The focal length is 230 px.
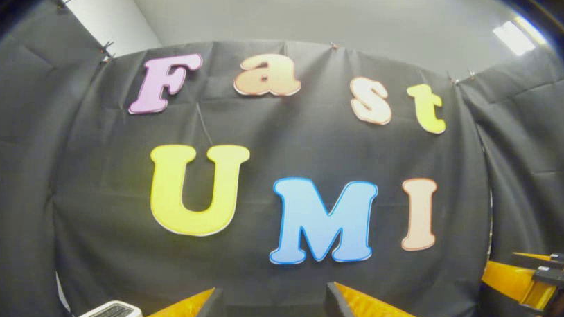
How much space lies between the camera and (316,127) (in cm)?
78.2

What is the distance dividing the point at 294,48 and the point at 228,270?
3.436 feet

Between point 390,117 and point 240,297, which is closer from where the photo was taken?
point 240,297

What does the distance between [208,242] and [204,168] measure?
27.8 cm

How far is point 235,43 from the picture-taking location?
88.5 centimetres

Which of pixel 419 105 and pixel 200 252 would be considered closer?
pixel 200 252

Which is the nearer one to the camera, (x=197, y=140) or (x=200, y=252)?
(x=200, y=252)

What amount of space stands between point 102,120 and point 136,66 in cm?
33.6

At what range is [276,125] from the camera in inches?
30.23

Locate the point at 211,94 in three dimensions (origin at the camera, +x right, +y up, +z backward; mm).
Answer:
(-261, 286, -789)

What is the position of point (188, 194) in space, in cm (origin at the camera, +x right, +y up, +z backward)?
(-30.5, -12.9, -67.1)

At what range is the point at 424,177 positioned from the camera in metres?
0.780

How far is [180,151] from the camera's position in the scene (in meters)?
0.700

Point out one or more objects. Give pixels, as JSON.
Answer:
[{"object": "white toaster", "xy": [108, 314]}]

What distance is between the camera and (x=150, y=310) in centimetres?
54.6

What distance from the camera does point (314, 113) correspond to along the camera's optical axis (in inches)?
31.37

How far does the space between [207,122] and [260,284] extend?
2.171 ft

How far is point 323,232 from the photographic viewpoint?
0.674m
